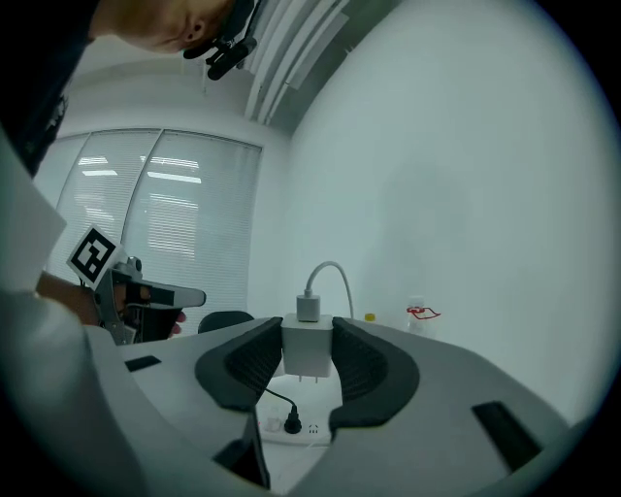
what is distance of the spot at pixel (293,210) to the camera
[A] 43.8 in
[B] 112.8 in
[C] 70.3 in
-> [A] 43.8 in
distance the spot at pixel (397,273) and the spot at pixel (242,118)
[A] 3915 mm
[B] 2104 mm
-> [B] 2104 mm
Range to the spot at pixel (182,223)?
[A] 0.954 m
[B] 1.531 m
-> [A] 0.954 m
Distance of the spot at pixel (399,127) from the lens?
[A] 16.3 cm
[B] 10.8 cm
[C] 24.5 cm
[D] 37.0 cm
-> [D] 37.0 cm
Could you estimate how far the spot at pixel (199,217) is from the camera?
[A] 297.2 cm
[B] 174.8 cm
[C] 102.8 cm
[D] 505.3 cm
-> [C] 102.8 cm
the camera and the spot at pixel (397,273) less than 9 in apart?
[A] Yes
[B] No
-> [B] No
